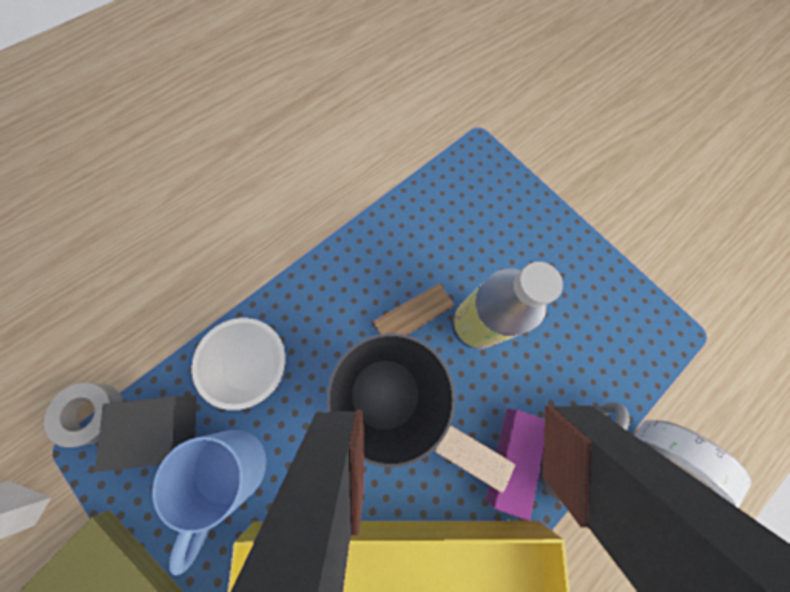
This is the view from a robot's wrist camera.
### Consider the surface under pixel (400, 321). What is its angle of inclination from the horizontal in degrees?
0°

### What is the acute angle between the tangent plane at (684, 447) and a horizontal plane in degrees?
45°

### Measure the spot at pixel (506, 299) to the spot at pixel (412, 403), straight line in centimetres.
16.6 cm

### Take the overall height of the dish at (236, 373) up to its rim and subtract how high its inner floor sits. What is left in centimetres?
2.5 cm

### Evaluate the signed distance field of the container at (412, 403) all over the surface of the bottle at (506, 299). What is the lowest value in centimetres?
6.0 cm

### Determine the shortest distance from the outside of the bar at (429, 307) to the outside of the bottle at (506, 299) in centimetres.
0.5 cm

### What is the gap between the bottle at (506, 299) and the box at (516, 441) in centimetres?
6.9 cm

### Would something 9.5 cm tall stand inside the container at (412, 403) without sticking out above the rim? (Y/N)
Y

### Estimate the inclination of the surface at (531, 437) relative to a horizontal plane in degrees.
0°

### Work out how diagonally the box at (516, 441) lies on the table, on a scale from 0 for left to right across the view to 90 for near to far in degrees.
71°

